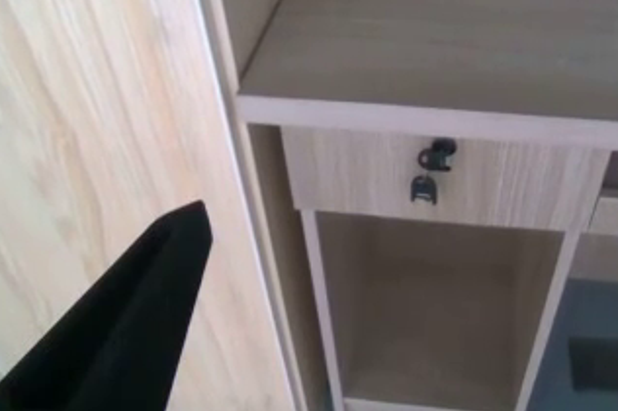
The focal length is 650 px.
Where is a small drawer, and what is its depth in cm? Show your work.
Position in the image: (511, 184)
Endpoints: (289, 169), (597, 191)
Size in pixels = √((597 - 289)² + (191 - 169)²) = 309 px
True size ≈ 29.2 cm
Distance from the camera = focal length · true size / size in pixels = 650 · 29.2 / 309 = 61.4 cm
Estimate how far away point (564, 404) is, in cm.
113.2
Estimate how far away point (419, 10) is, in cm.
63.8
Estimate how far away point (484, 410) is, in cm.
99.6
